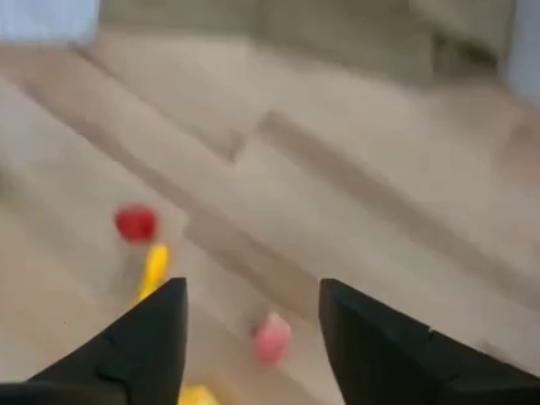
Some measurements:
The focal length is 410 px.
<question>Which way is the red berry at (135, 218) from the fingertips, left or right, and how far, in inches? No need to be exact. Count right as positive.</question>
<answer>-3</answer>
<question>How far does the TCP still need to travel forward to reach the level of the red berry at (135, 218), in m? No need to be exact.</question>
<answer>0.14</answer>
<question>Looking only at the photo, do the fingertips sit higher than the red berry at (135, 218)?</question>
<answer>no</answer>
